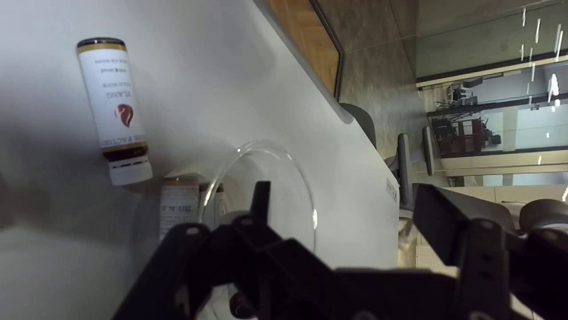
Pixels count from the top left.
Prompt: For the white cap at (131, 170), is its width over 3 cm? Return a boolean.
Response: false

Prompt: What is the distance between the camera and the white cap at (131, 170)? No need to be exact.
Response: 19 cm

